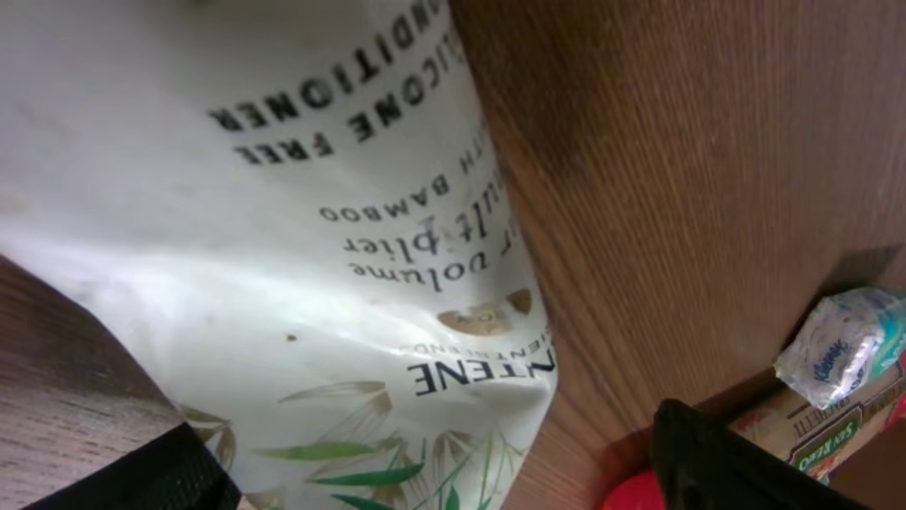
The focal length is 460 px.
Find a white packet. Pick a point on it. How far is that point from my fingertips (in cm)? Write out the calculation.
Where the fingertips would meet: at (447, 422), depth ≈ 9.5 cm
White packet: at (844, 349), depth ≈ 21.8 cm
Forward = object depth - fingertip depth = 21.8 - 9.5 = 12.3 cm
Right of the fingertips ≈ 19.0 cm
Down from the fingertips ≈ 1.1 cm
Straight-line distance = √(forward² + right² + down²) = √(12.3² + 19.0² + 1.1²) = 22.7 cm
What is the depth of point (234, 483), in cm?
8.4
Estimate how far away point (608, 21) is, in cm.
9.3
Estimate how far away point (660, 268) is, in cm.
14.8
